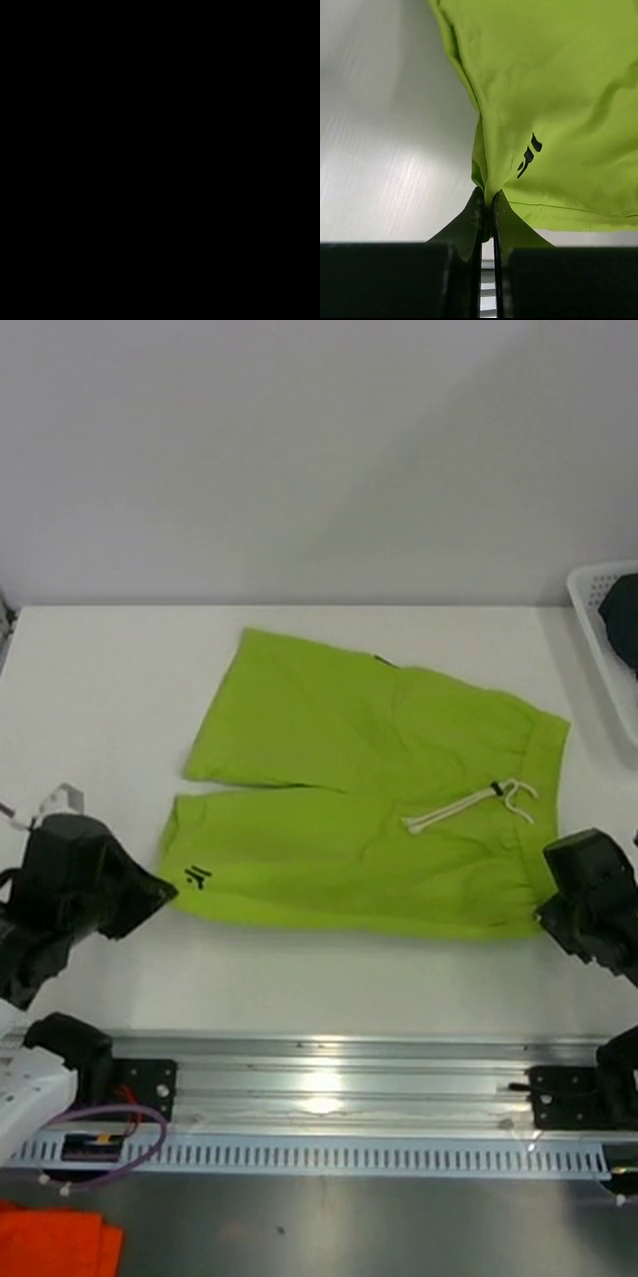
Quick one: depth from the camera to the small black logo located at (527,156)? 11.2 inches
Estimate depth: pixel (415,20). 8.2 inches
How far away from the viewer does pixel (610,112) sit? 13.2 inches
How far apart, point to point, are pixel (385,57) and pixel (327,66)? 1.5 inches
